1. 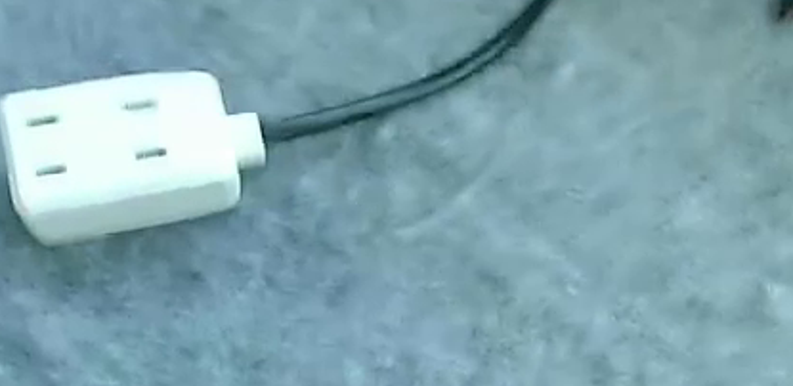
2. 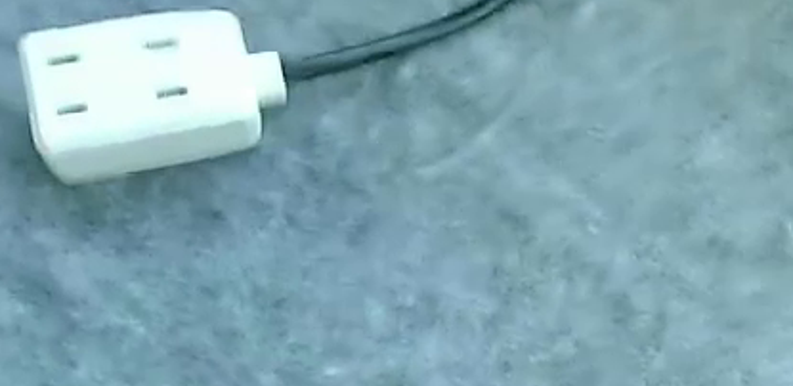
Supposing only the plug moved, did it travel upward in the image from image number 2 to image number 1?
No.

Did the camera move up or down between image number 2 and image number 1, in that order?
Up.

